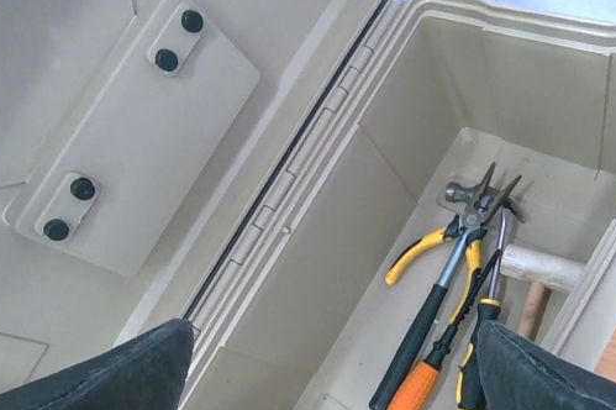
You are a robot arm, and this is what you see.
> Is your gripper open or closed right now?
My gripper is open.
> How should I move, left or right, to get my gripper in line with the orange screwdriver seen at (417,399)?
right
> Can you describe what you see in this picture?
An open, beige plastic storage box with a hinged lid holds several hand tools, including a claw hammer, pliers with yellow handles, a wooden mallet and screwdrivers, with dark gripper fingers at the lower edges of the view.
